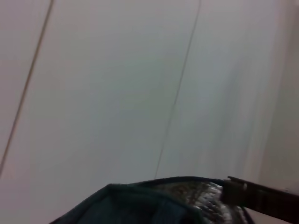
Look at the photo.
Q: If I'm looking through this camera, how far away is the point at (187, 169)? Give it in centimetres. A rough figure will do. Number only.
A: 77
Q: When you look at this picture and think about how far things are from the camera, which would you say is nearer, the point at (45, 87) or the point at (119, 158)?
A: point at (45, 87)
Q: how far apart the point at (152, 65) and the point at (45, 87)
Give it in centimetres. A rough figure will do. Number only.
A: 24
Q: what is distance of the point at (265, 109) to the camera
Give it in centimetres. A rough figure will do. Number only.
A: 136
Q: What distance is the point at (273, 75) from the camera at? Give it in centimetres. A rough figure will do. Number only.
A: 137
